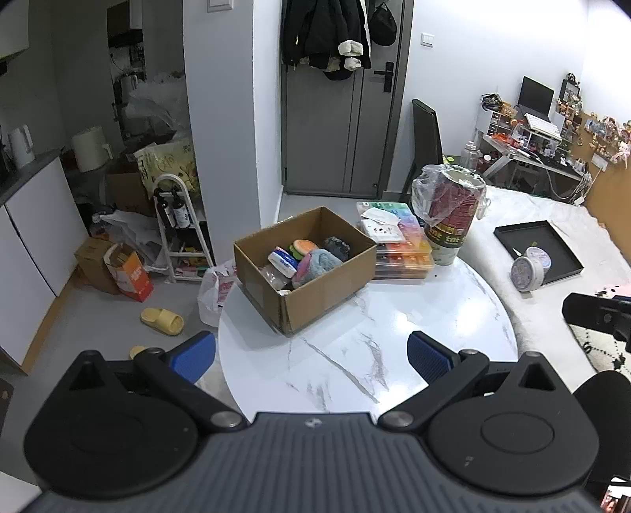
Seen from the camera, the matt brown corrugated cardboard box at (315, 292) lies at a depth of 0.445 metres.
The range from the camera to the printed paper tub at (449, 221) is 0.547 metres.
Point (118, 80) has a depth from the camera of 1.868 metres.
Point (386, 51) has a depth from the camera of 1.453 metres.
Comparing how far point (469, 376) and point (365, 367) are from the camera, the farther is point (365, 367).
